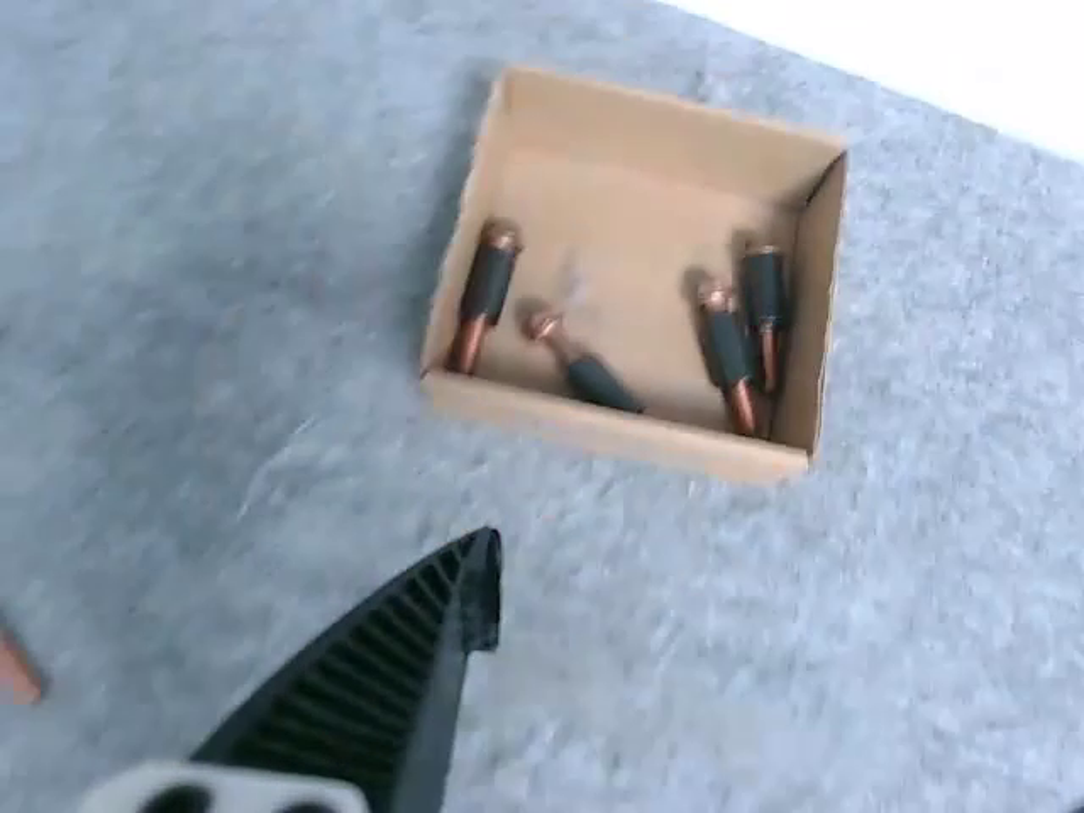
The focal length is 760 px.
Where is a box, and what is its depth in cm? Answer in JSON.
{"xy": [630, 187], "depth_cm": 37.6}
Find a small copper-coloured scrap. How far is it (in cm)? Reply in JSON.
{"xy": [498, 244], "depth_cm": 34.1}
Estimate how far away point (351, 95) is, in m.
0.379
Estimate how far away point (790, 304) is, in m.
0.356
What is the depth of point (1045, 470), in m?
0.355
